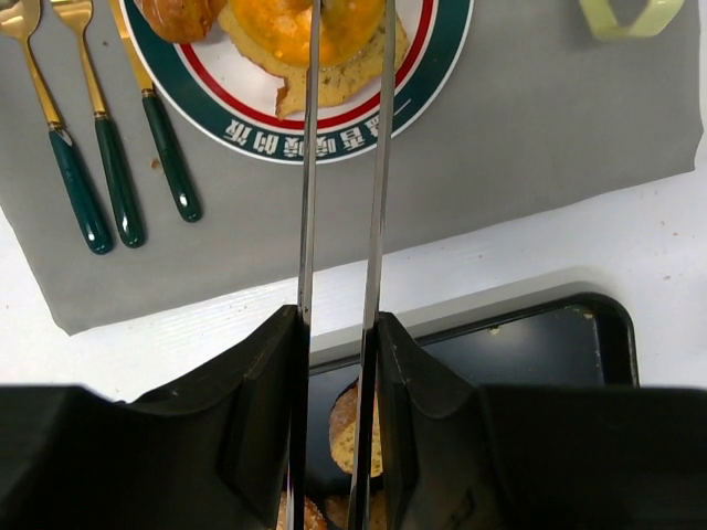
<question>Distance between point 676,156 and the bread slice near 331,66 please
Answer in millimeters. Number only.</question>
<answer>240</answer>
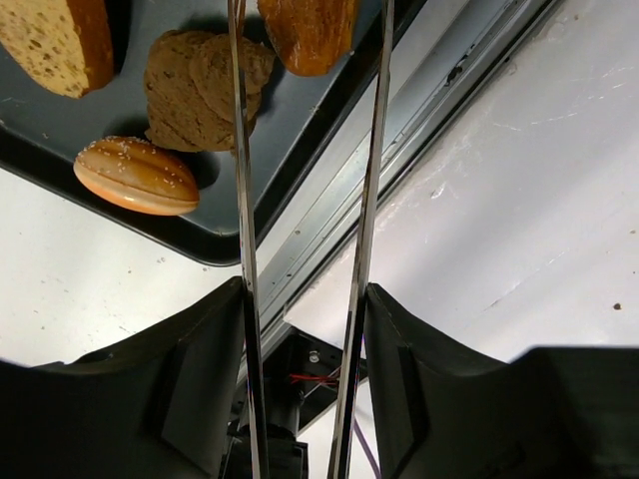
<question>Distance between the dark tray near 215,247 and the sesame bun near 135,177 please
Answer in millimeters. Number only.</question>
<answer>94</answer>
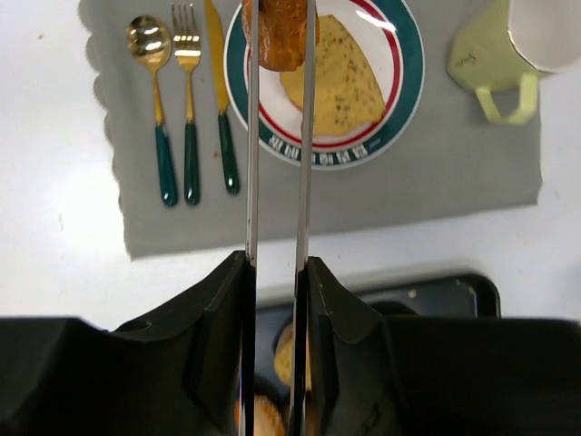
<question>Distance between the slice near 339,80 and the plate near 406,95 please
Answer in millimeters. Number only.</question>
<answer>76</answer>
